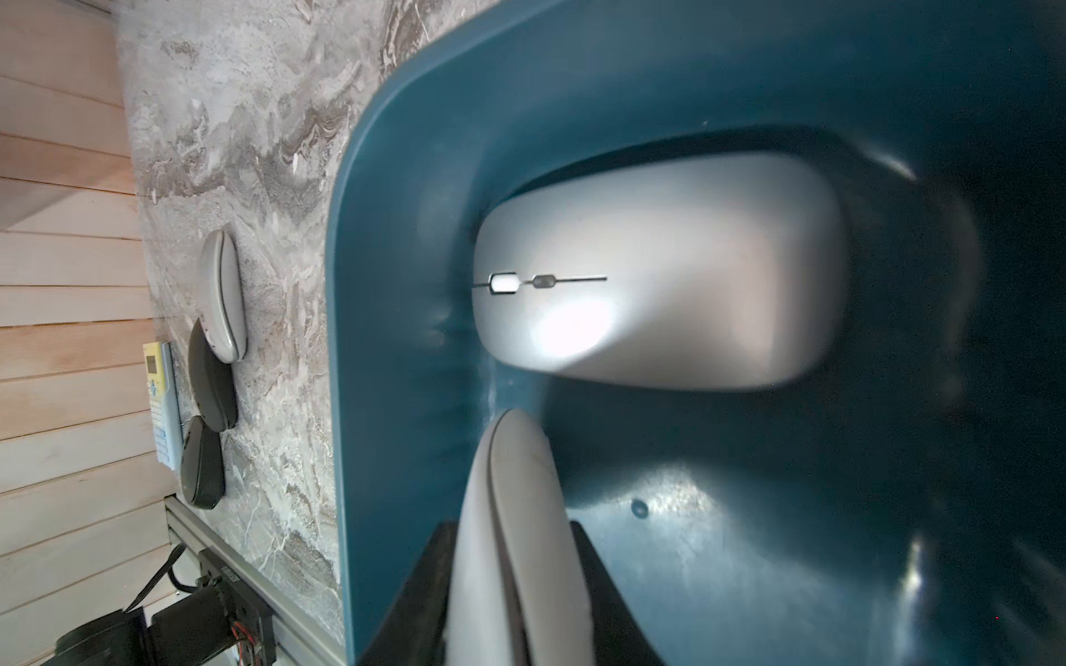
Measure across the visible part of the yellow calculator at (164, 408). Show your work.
True size ~ 16.2 cm
Edges: (155, 342), (173, 470)
Apparent size = sqrt((173 - 155)**2 + (470 - 342)**2) = 129 px
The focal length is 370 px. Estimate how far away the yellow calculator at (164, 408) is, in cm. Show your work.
Depth = focal length * true size / apparent size = 370 * 16.2 / 129 = 46.5 cm
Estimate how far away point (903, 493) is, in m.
0.088
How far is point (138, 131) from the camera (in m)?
0.484
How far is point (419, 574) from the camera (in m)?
0.072
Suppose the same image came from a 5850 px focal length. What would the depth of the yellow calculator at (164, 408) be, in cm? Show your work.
Depth = focal length * true size / apparent size = 5850 * 16.2 / 129 = 734.7 cm
